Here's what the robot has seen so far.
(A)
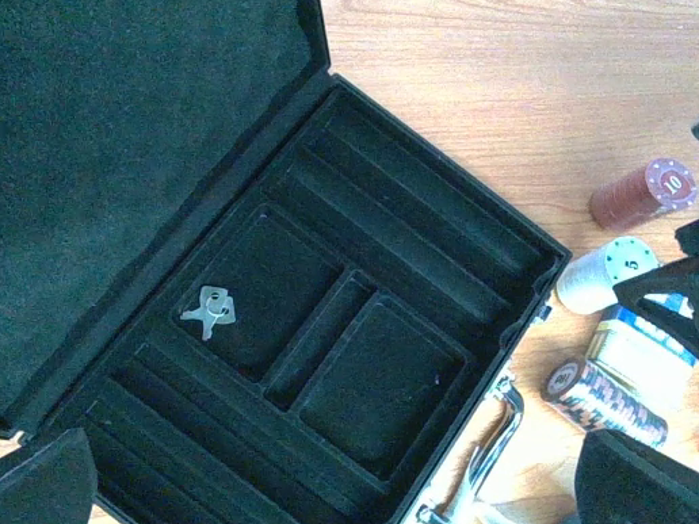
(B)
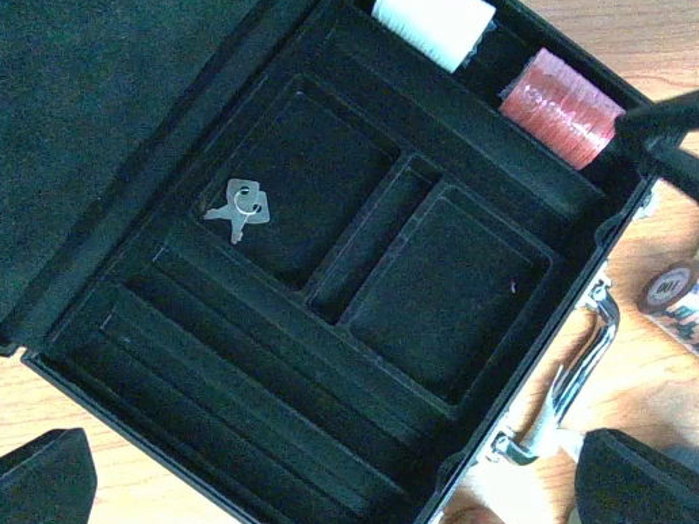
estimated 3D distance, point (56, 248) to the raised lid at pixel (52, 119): 6.1 centimetres
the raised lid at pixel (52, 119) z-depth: 20.4 centimetres
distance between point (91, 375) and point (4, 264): 6.8 centimetres
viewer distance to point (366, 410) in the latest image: 26.8 centimetres
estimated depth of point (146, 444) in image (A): 30.2 centimetres
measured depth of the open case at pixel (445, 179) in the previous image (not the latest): 36.9 centimetres
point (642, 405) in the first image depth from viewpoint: 35.0 centimetres
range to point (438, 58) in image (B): 28.3 centimetres
